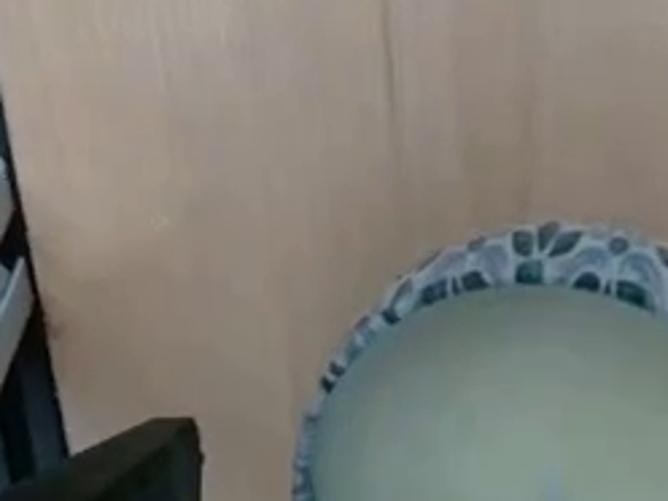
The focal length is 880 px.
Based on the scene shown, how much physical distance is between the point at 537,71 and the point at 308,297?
0.173 ft

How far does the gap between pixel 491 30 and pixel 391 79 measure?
17 millimetres

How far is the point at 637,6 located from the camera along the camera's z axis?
0.117 meters

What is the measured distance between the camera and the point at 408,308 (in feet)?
0.336

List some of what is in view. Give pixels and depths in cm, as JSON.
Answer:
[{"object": "small patterned bowl", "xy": [561, 486], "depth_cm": 9.9}]

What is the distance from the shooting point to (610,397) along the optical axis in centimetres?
9.5

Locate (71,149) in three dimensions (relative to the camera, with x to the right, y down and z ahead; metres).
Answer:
(-0.045, -0.018, 0.159)

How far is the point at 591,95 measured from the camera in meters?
0.122

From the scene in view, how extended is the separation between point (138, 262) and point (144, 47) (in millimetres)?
37

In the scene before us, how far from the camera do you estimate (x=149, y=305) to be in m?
0.160

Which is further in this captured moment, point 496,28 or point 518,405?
point 496,28

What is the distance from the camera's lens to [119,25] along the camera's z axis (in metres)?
0.151

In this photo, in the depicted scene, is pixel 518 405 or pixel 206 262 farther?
pixel 206 262

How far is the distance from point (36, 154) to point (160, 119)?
0.027 meters

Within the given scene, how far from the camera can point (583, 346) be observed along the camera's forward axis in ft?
0.311

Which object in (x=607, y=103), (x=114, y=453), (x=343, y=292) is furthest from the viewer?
(x=343, y=292)

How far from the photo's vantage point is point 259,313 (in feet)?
0.497

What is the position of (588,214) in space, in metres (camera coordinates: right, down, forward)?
(0.038, -0.005, 0.126)
